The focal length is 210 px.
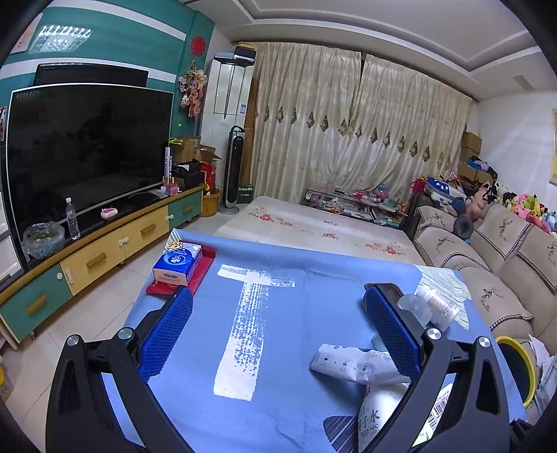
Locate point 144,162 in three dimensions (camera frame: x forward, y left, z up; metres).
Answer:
(1.509, 1.122, 0.569)

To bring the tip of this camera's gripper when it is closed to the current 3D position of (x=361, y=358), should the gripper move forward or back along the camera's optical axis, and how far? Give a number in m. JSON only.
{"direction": "forward", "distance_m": 0.042}

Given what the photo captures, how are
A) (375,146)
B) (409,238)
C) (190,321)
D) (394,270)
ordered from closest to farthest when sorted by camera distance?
(190,321) → (394,270) → (409,238) → (375,146)

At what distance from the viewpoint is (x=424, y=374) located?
0.140 feet

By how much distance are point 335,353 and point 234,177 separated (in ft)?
7.813

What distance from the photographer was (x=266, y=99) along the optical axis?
2.487 metres

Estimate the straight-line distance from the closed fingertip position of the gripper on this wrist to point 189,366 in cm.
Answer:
15.0

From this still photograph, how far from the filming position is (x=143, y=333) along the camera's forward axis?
6.4 centimetres

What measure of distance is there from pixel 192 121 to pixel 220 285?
2490mm

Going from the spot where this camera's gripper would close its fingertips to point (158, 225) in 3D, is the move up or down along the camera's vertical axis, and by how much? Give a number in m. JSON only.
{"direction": "up", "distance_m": 0.069}

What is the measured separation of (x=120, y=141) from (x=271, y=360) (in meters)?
1.736

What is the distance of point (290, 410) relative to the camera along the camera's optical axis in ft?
0.500

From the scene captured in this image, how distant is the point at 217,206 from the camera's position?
238.4cm

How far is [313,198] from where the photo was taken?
2636mm

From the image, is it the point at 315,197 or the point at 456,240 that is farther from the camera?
the point at 315,197

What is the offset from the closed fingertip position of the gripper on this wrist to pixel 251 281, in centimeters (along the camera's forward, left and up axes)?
(19.7, 3.8, -4.5)

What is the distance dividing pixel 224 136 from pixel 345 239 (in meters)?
1.750

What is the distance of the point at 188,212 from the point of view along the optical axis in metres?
1.926

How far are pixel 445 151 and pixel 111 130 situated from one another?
366.4 cm

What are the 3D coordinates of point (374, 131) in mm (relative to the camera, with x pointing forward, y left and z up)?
(2355, -1264, 1275)

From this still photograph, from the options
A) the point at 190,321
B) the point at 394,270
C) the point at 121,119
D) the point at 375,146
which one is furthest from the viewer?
the point at 375,146

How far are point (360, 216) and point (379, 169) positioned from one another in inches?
30.22

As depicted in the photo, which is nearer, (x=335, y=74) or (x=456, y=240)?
(x=456, y=240)

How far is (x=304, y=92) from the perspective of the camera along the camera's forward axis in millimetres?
2363

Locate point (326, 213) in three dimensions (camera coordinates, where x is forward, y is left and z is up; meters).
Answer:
(2.438, -0.576, 0.187)

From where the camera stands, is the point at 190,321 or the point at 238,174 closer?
the point at 190,321

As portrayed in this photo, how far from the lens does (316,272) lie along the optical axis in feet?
1.181
